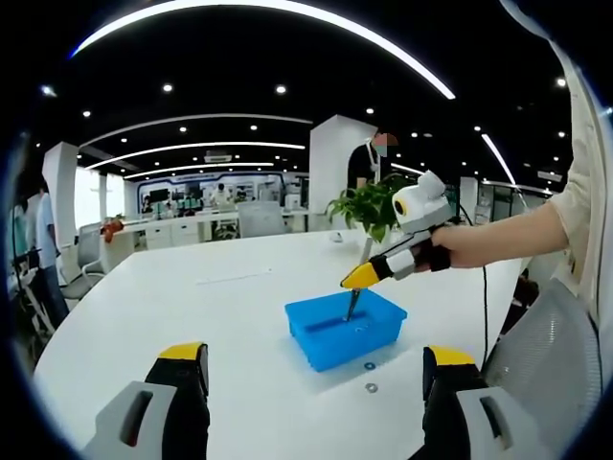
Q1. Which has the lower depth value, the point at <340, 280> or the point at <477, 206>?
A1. the point at <340, 280>

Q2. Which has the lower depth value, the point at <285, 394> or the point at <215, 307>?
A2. the point at <285, 394>

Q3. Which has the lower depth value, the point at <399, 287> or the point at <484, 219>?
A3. the point at <399, 287>

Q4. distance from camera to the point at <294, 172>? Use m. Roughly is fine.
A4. ~4.89 metres

